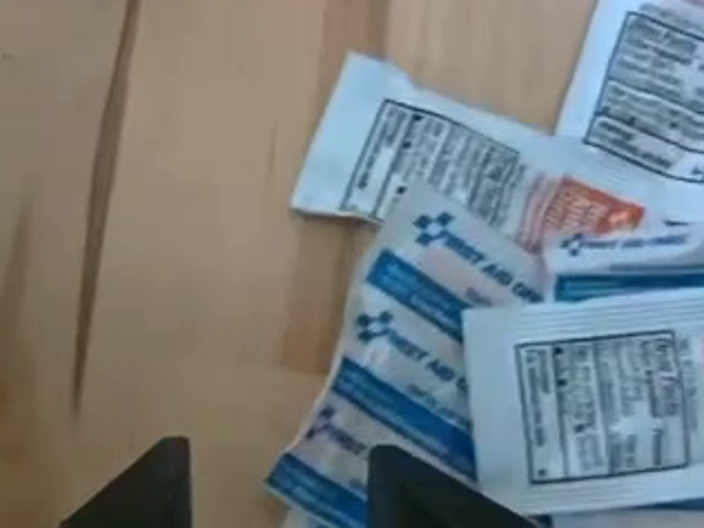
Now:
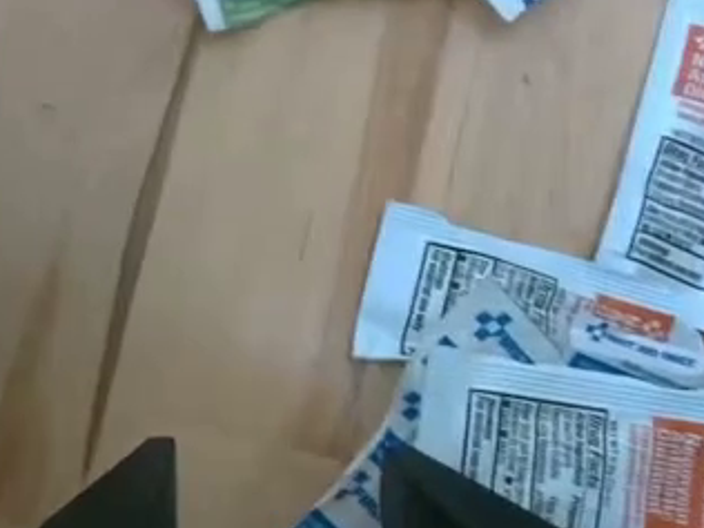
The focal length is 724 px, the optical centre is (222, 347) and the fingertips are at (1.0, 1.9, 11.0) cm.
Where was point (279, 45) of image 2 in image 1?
out of view
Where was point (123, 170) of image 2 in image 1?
[84, 103]
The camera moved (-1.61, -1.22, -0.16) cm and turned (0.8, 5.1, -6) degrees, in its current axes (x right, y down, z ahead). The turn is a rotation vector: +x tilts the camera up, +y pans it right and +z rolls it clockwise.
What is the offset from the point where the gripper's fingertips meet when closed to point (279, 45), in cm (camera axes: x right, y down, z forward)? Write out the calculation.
In image 1: out of view, so can't triangulate
Depth by eye ≈ 12.8 cm
Right of the camera = (x - centre x) * depth / focal length = (279 - 222) * 12.8 / 724 = 1.0 cm
Down from the camera = (y - centre y) * depth / focal length = (45 - 347) * 12.8 / 724 = -5.3 cm
From the fingertips = (right, down, depth) - fingertips = (1.0, -5.3, 12.8) - (1.0, 1.9, 11.0) = (0.0, -7.2, 1.8) cm
Is that point where the fingertips would close? no
